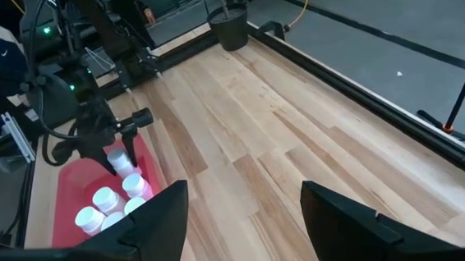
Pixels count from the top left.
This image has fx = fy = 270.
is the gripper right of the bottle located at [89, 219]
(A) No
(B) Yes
B
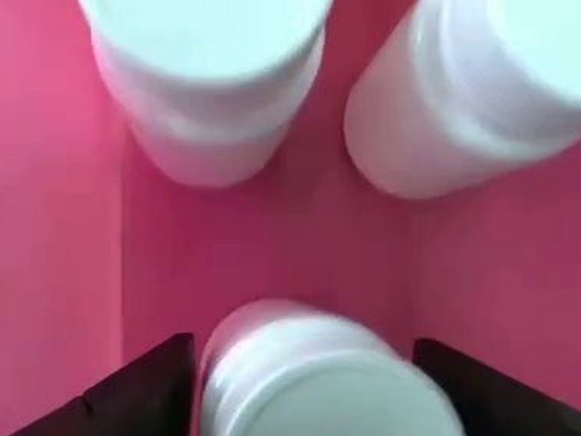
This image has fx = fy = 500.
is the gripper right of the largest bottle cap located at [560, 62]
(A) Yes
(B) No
B
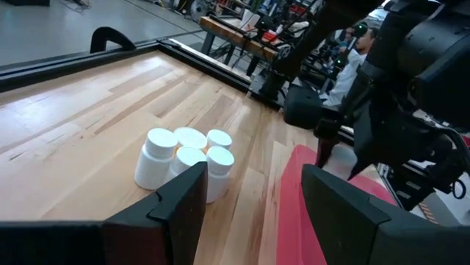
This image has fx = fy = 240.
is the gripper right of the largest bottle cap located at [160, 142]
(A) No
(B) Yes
B
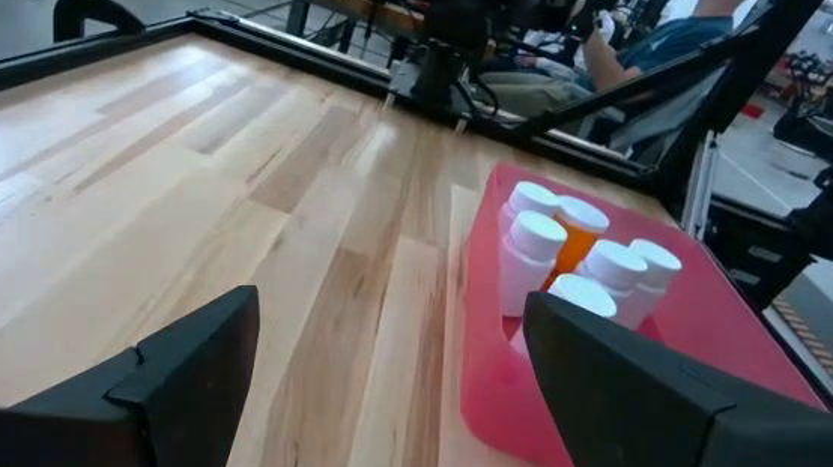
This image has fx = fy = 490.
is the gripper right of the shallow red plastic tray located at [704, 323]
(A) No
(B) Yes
A
